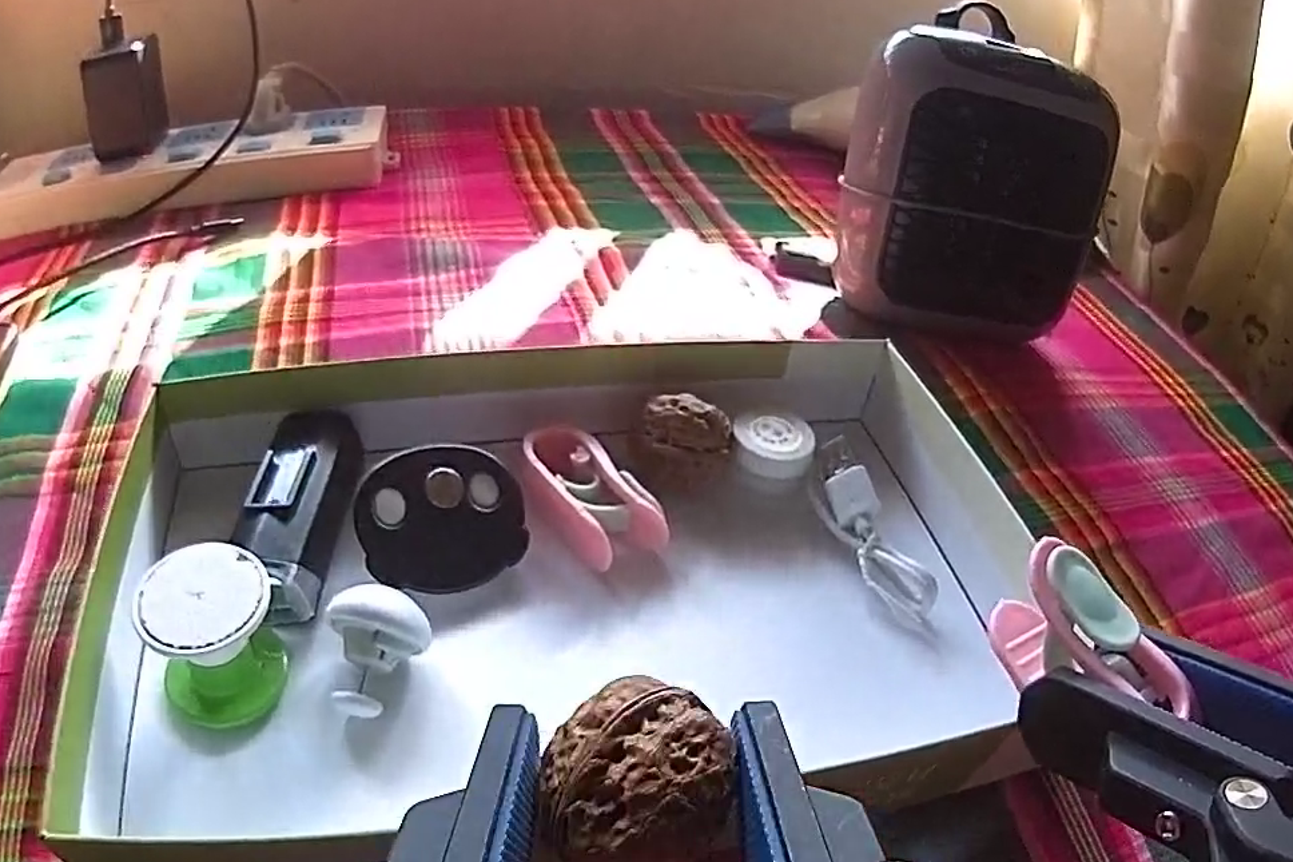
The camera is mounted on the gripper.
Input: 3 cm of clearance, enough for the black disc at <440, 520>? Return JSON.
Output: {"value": false}
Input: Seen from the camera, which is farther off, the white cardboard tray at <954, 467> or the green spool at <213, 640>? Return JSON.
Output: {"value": "white cardboard tray"}
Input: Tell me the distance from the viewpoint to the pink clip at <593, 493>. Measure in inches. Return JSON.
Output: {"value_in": 9.2}
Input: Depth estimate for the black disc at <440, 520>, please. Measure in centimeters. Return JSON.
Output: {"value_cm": 21.5}
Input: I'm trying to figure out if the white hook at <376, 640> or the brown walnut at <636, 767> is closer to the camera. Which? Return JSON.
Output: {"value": "brown walnut"}
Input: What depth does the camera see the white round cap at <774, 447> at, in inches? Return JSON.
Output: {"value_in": 9.7}
